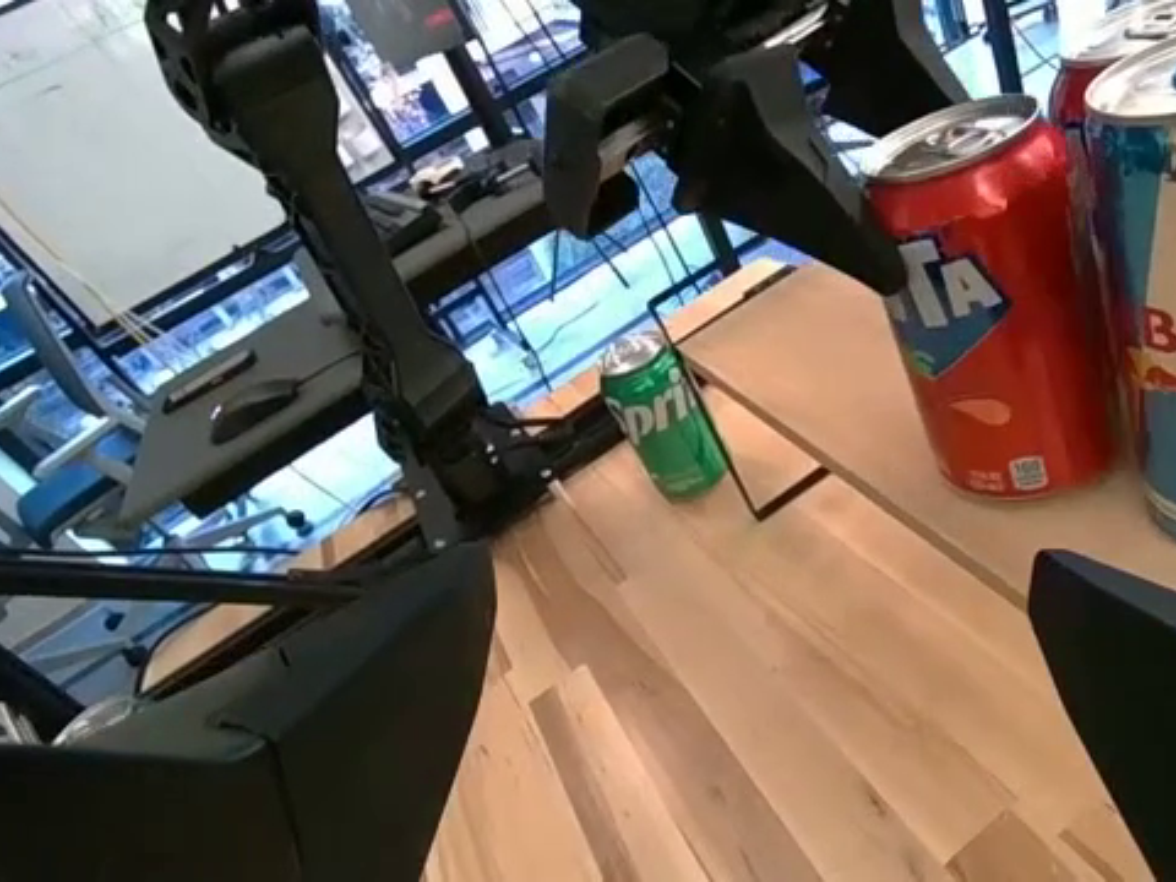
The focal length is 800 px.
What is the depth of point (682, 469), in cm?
59.6
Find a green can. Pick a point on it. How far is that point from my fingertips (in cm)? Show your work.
Where the fingertips would meet: at (786, 575), depth ~ 10.9 cm
Green can: at (652, 403), depth ~ 55.7 cm
Forward = object depth - fingertip depth = 55.7 - 10.9 = 44.8 cm
Right of the fingertips ~ -5.0 cm
Down from the fingertips ~ -4.5 cm
Distance = sqrt(forward**2 + right**2 + down**2) = sqrt(44.8**2 + (-5.0)**2 + (-4.5)**2) = 45.3 cm
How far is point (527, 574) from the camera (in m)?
0.628
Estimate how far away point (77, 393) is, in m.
2.413
